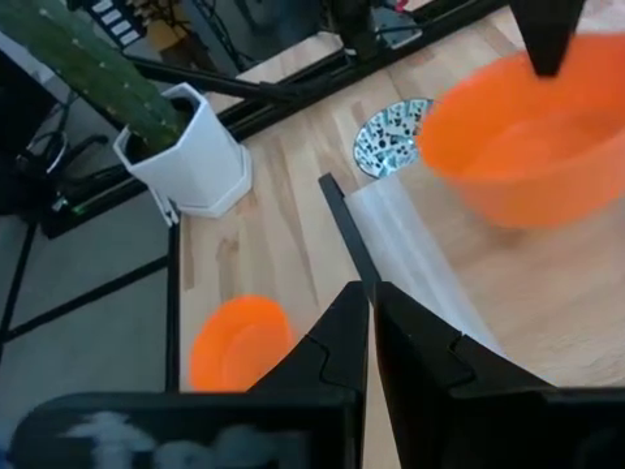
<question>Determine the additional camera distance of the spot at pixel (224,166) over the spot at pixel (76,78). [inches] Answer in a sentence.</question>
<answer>From the camera, the spot at pixel (224,166) is more distant than the spot at pixel (76,78) by 4.6 inches.</answer>
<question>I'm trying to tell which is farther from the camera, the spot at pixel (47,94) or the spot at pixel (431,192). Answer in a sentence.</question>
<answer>Of the spot at pixel (47,94) and the spot at pixel (431,192), the one with the larger depth is the spot at pixel (47,94).</answer>
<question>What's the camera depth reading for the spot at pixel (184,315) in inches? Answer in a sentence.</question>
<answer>The camera is separated from the spot at pixel (184,315) by 22.0 inches.</answer>
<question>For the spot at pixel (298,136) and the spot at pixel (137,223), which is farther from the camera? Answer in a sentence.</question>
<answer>Of the pair the spot at pixel (298,136) and the spot at pixel (137,223), the one farther out is the spot at pixel (137,223).</answer>
